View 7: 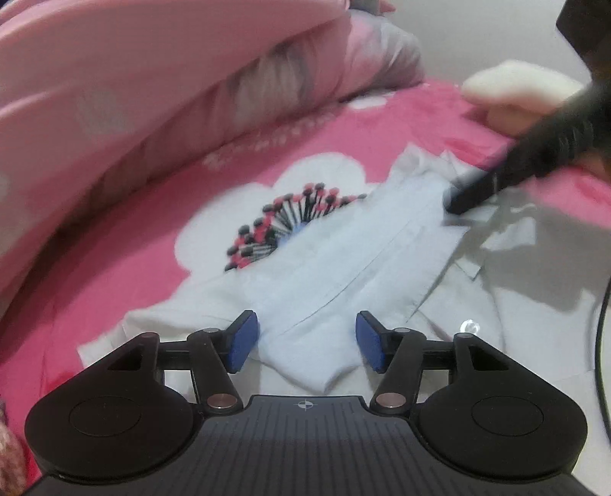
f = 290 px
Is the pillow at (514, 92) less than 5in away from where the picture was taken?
no
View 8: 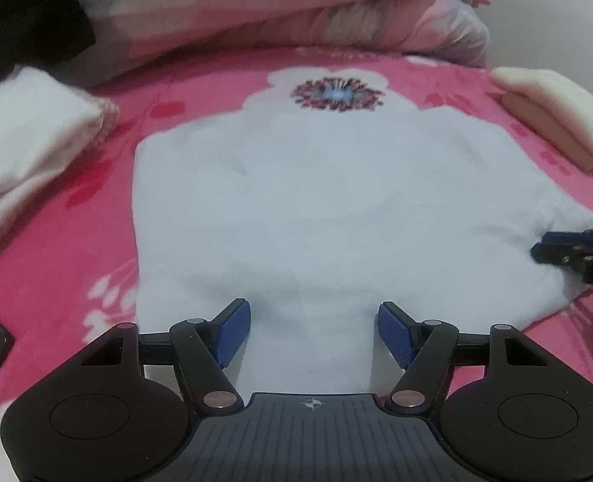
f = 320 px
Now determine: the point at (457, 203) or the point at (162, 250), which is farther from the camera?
point at (457, 203)
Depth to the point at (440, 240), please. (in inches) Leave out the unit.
8.7
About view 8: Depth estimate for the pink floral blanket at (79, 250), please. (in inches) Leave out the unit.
8.0
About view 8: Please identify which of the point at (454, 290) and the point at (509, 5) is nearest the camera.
point at (454, 290)
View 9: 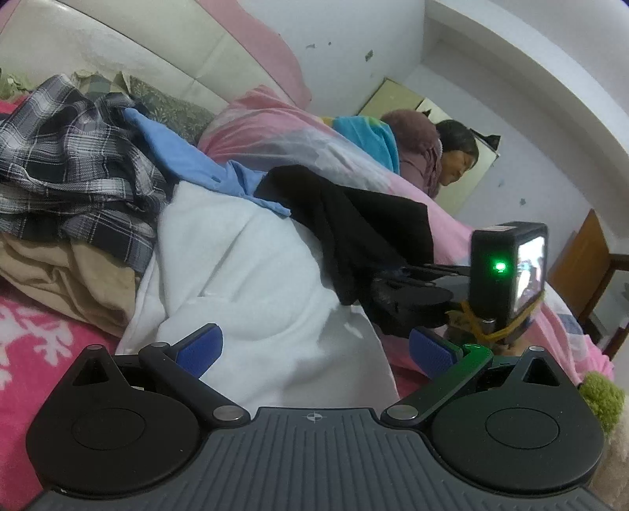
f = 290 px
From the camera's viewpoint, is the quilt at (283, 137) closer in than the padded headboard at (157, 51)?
yes
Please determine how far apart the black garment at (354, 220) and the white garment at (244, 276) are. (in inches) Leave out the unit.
7.0
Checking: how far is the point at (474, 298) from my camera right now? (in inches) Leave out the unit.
7.7
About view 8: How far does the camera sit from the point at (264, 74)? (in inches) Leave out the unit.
18.1
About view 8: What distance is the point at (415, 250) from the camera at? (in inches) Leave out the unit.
8.4
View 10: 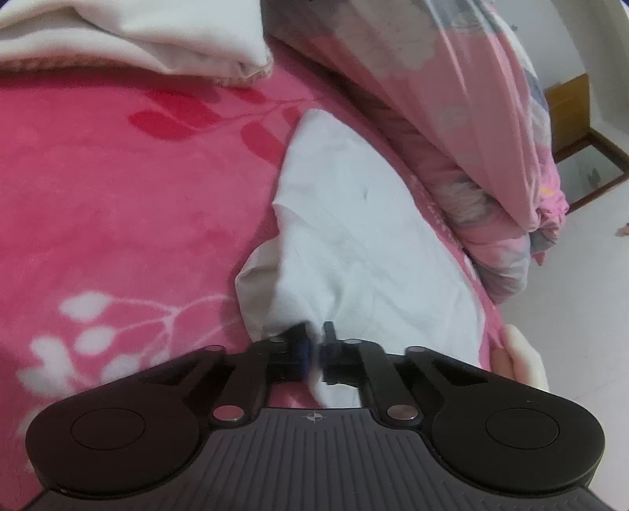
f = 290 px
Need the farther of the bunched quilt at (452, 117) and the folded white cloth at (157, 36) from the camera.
bunched quilt
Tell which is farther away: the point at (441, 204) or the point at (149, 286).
point at (441, 204)
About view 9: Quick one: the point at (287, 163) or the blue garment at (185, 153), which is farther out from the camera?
point at (287, 163)
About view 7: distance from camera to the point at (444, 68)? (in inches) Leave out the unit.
46.2
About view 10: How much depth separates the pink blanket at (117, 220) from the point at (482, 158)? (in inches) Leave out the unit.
12.1
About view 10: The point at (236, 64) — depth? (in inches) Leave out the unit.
6.7
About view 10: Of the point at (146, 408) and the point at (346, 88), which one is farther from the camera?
point at (346, 88)
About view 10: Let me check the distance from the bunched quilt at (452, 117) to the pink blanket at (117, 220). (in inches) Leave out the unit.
16.8
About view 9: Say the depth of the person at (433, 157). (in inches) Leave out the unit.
31.8
